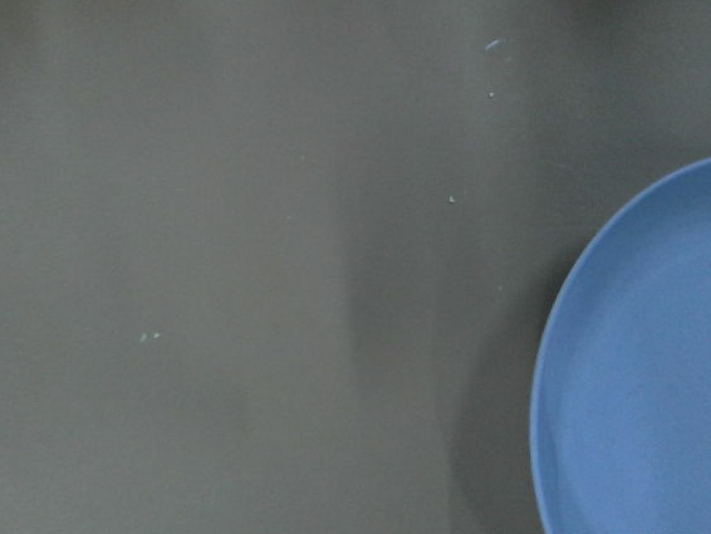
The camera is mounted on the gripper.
Query: which of point (627,146) and point (83,214) does the camera see from farther away
Result: point (627,146)
Query: Find the distance between point (658,471) and the camera. Roughly is fine.
Result: 25 centimetres
Query: Quick one: depth of point (34,189)? Roughly is fine.
Result: 23 centimetres
